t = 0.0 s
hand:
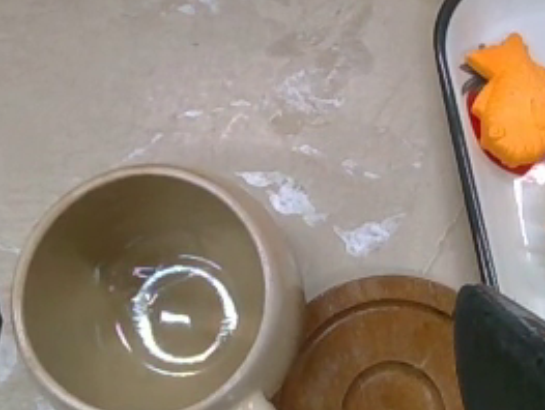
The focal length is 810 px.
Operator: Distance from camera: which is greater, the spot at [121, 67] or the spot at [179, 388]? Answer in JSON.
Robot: {"answer": "spot at [121, 67]"}
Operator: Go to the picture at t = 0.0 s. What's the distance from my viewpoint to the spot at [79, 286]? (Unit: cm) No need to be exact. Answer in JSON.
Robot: {"answer_cm": 31}
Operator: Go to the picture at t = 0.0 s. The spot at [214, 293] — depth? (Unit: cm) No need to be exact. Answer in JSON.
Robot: {"answer_cm": 33}
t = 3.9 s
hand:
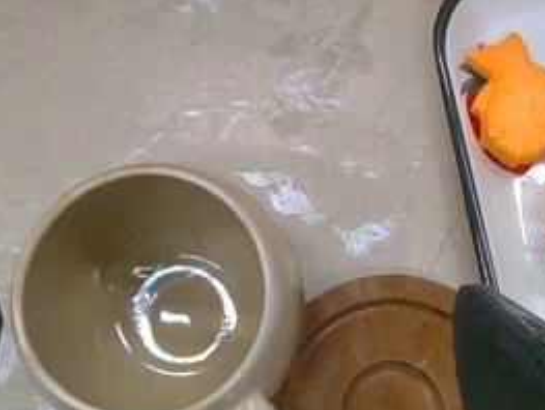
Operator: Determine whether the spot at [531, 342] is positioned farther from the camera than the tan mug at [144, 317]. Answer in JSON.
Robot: {"answer": false}
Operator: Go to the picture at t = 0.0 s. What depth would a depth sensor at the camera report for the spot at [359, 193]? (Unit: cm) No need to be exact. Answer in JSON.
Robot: {"answer_cm": 35}
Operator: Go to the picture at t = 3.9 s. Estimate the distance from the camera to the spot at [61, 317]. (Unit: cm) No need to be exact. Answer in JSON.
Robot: {"answer_cm": 29}
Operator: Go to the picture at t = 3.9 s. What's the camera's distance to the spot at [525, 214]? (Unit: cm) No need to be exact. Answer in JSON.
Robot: {"answer_cm": 34}
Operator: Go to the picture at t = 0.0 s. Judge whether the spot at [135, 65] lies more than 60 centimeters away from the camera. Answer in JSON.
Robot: {"answer": false}
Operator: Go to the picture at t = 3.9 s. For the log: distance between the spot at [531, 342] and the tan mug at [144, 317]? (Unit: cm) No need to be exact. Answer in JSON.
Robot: {"answer_cm": 24}
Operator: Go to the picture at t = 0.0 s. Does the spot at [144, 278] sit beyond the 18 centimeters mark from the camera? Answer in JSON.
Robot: {"answer": true}
